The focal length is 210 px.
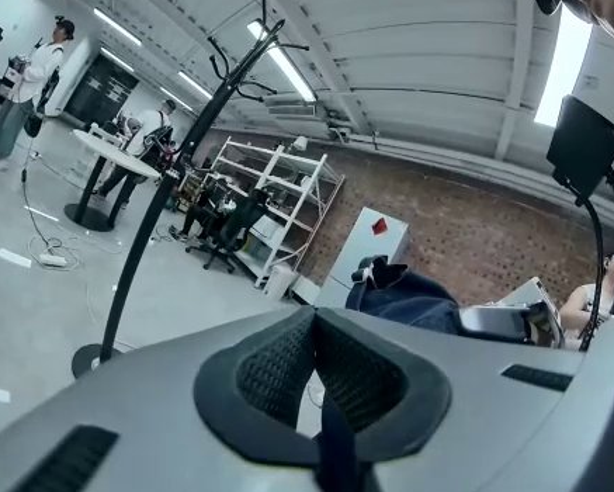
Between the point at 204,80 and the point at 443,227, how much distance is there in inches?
222.86

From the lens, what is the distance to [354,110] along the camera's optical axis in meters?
2.500

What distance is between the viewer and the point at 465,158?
1.909 m

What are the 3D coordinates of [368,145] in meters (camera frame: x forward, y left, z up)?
(2.760, -0.904, 1.436)

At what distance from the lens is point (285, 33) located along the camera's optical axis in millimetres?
1583

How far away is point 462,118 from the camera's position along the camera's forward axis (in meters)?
1.767

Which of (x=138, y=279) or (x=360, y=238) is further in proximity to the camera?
(x=360, y=238)

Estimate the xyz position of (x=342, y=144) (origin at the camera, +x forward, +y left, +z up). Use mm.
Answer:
(3182, -582, 1665)

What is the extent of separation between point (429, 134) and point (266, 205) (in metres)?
2.425

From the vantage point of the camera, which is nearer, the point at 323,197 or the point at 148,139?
the point at 148,139

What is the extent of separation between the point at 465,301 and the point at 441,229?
86.7cm

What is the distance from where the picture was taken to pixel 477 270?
2011mm

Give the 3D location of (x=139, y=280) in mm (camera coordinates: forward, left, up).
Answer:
(1496, 1345, -329)

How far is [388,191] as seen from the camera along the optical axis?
2.737 meters

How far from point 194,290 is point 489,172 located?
332.0 centimetres

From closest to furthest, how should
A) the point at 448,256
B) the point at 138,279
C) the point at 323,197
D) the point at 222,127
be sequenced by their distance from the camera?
the point at 138,279 < the point at 448,256 < the point at 323,197 < the point at 222,127

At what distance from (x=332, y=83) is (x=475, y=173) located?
2.060m

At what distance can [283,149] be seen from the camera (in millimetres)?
3156

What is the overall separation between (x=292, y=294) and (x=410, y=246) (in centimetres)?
179.0

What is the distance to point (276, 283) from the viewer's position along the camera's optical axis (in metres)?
2.773

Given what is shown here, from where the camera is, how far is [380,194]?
279.9cm

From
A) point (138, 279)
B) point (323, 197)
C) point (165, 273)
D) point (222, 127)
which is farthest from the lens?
point (222, 127)

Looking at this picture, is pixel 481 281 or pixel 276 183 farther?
pixel 276 183
